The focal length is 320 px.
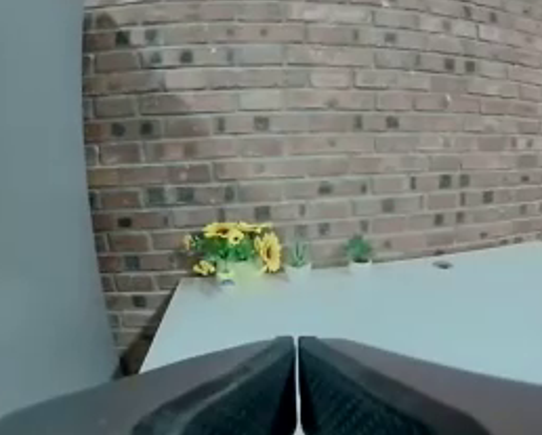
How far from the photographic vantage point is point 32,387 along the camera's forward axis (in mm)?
423

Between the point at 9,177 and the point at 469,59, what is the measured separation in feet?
3.714

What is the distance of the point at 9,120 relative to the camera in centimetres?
39.9

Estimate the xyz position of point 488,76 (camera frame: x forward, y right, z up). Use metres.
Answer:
(0.788, 0.667, 0.423)

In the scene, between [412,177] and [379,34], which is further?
[412,177]

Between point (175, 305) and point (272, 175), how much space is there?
0.389 meters

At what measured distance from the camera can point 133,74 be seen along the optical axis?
0.700 metres

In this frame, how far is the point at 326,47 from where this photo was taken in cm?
72.9

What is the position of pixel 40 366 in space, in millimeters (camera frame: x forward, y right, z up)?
(459, -392, -261)

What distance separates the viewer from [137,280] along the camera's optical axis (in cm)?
82.9

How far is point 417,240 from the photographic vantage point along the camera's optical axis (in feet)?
2.912

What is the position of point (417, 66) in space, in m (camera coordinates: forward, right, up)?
(0.762, 0.403, 0.415)

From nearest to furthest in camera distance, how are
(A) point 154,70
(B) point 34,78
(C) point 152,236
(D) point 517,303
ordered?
(B) point 34,78, (D) point 517,303, (A) point 154,70, (C) point 152,236

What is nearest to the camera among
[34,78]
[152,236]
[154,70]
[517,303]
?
[34,78]

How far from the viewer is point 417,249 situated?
89.4cm

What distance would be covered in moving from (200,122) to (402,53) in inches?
22.52

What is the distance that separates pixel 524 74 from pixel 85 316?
1429mm

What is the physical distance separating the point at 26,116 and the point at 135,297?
1.818 feet

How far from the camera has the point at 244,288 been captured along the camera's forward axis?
76.7 cm

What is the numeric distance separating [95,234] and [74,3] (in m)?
0.564

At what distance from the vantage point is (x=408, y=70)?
2.503 ft

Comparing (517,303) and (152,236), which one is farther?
(152,236)

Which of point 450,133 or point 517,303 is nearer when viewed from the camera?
point 517,303
